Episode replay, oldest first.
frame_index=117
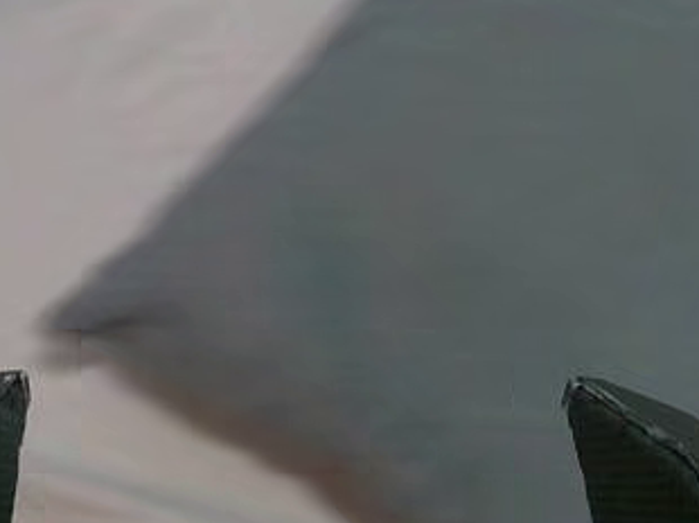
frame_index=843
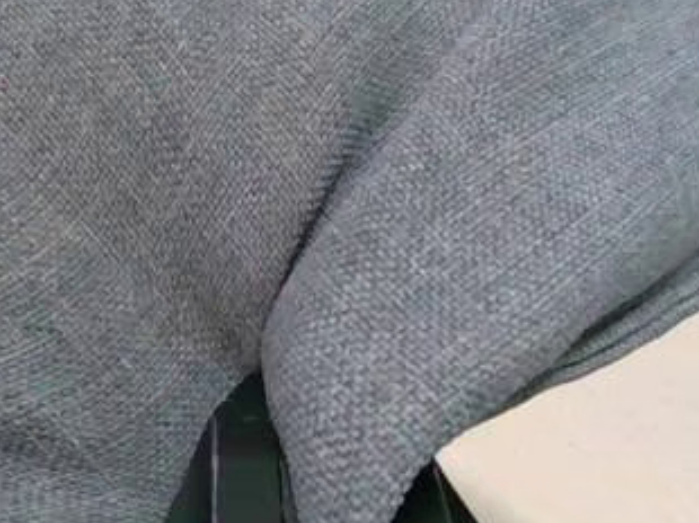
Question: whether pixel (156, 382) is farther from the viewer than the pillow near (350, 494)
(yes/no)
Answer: Yes

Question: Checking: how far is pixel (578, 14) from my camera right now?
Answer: 10.9 cm

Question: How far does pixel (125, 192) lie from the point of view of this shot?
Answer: 10.6 cm

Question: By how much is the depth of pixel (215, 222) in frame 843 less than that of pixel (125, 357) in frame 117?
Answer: 32.1 cm

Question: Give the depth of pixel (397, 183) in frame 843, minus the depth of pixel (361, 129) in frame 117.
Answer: -32.4 cm

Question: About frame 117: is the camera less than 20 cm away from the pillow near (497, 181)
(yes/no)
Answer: No

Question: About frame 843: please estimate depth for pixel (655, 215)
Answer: 9.7 cm

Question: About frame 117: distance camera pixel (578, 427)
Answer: 11.7 cm

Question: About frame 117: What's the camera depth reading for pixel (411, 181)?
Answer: 39.9 cm

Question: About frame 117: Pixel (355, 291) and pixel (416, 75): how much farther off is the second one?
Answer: 7.6 cm

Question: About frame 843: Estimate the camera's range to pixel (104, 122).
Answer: 10.6 cm

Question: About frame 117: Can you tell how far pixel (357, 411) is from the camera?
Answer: 33.9 cm

